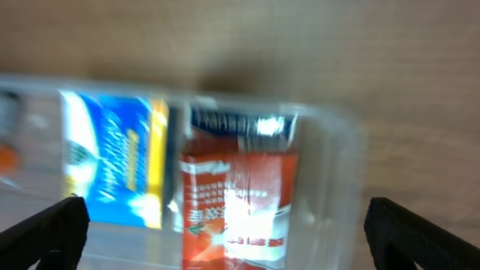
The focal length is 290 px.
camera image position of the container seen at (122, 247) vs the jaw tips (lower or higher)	Lower.
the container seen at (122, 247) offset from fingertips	Left by 10 centimeters / down by 17 centimeters / forward by 13 centimeters.
